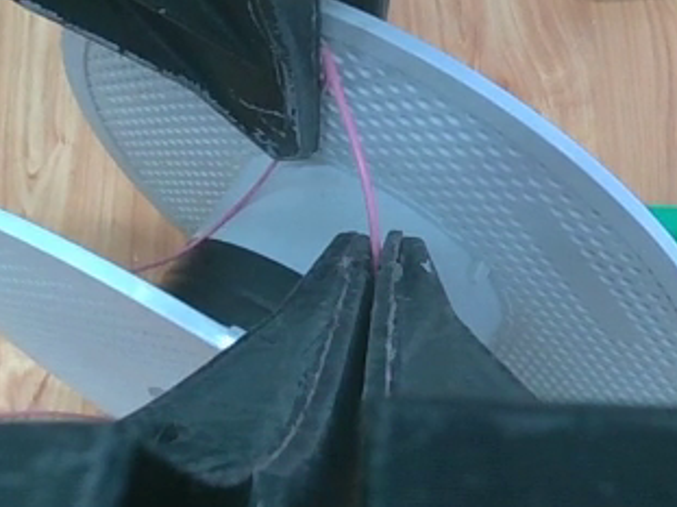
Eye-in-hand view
Query: which is deeper the surface at (83, 83) or the surface at (623, 81)
Result: the surface at (623, 81)
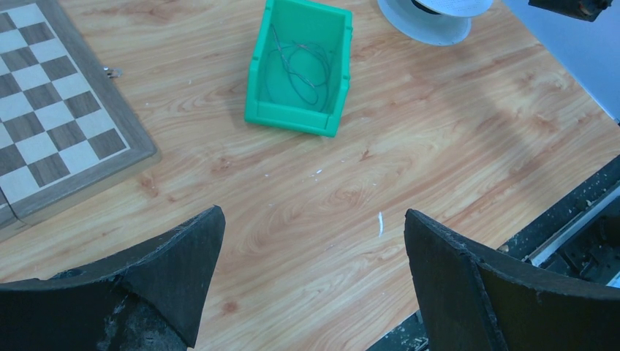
Query: which is deeper the surface at (575, 52) or the surface at (235, 31)
Result: the surface at (575, 52)
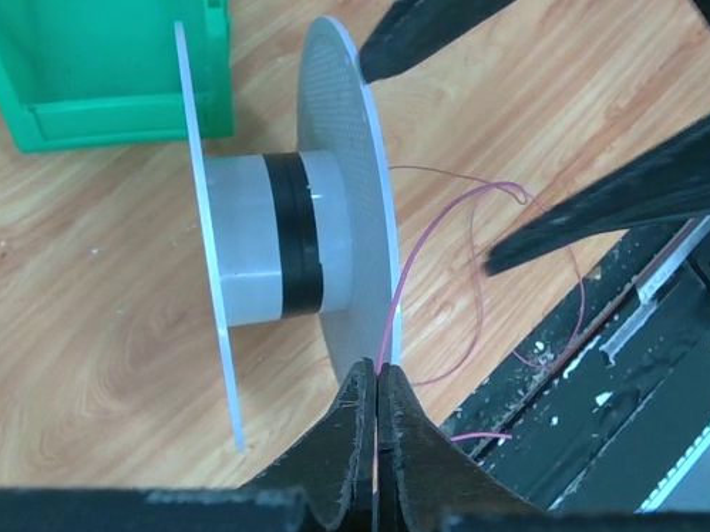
Query: which is deeper the surface at (20, 326) or the surface at (454, 334)
Result: the surface at (454, 334)
